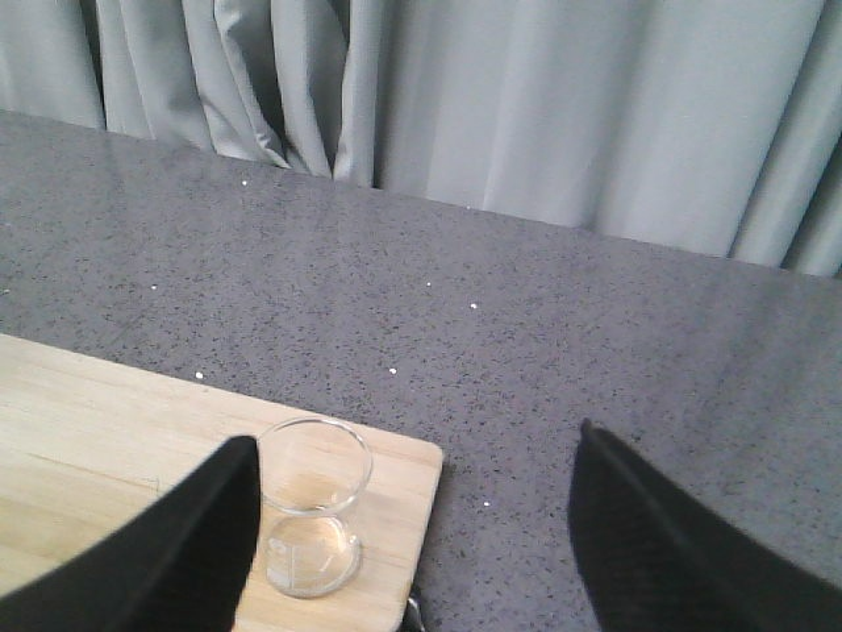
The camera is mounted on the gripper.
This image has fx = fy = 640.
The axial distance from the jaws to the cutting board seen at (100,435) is 18.9 cm.
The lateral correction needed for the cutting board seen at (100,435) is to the left.
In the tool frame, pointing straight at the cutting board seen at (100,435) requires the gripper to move down.
